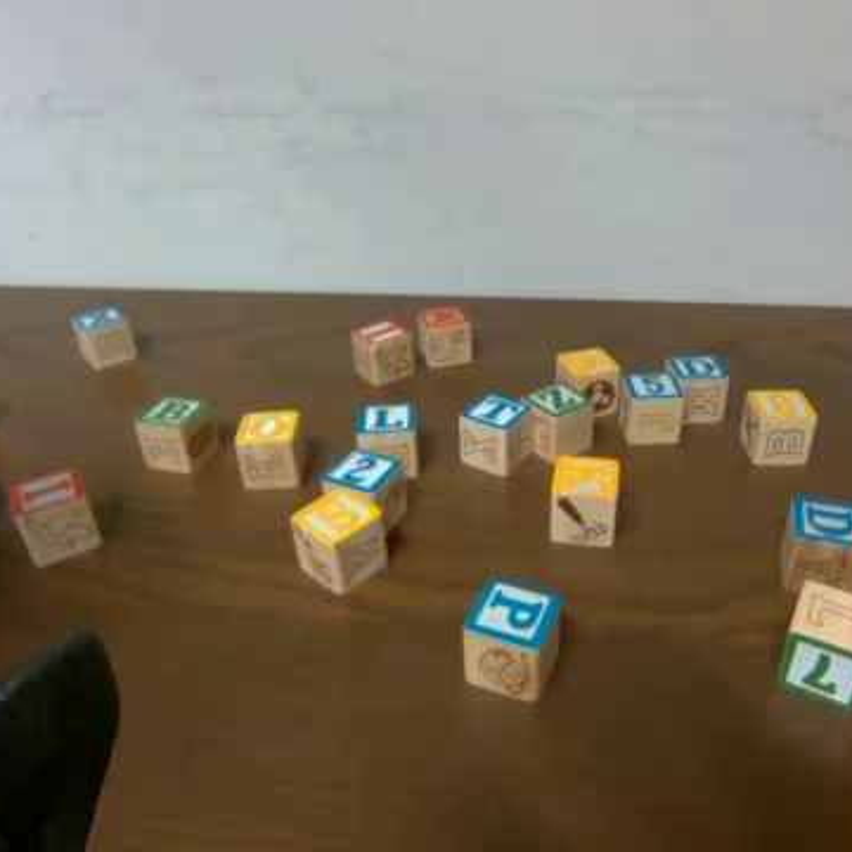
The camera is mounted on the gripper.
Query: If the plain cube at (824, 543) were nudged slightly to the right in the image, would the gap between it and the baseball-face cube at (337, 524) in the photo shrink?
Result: no
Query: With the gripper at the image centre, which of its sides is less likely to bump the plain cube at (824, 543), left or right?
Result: left
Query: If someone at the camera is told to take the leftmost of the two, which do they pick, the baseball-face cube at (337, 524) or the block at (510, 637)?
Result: the baseball-face cube
